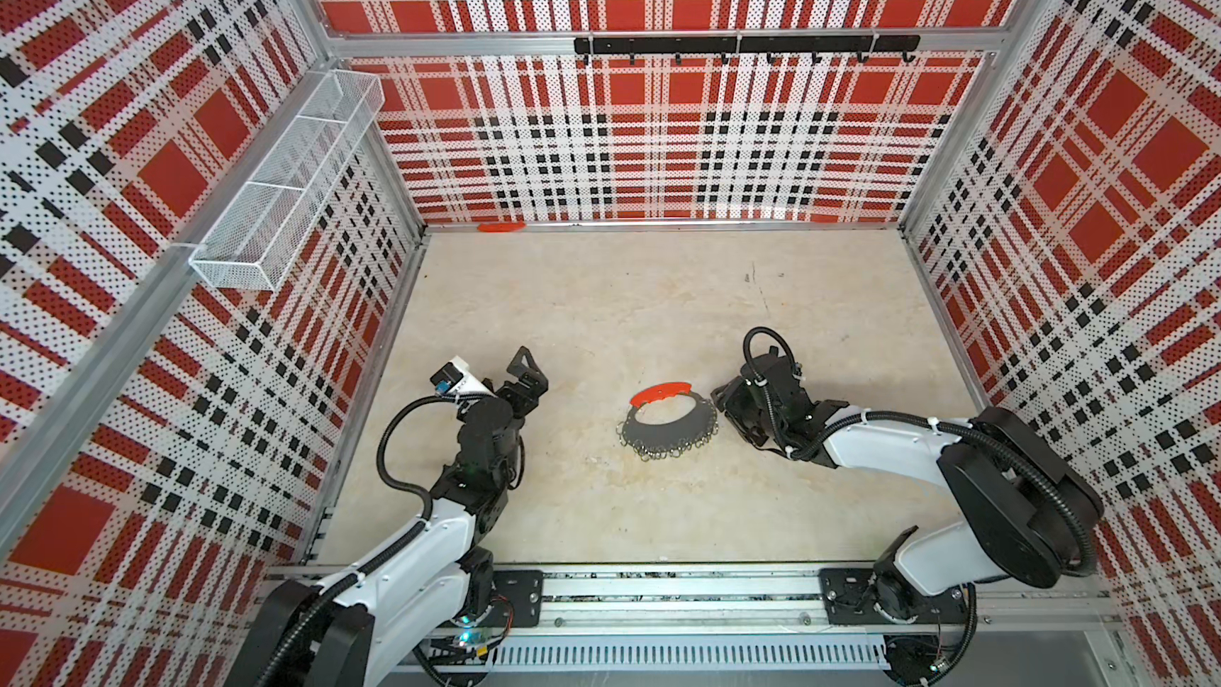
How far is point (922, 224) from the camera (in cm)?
123.1
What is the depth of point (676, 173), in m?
1.205
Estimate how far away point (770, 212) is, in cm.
129.1
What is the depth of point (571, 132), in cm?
110.4
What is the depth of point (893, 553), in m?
0.645
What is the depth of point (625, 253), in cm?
119.9
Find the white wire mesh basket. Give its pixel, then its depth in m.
(283, 198), 0.759 m
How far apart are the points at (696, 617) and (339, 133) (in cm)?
89.1
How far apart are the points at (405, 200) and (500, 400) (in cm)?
70.6
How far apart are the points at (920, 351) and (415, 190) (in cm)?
114.7
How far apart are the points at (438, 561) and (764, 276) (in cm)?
81.8
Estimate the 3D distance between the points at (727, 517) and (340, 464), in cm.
68.1
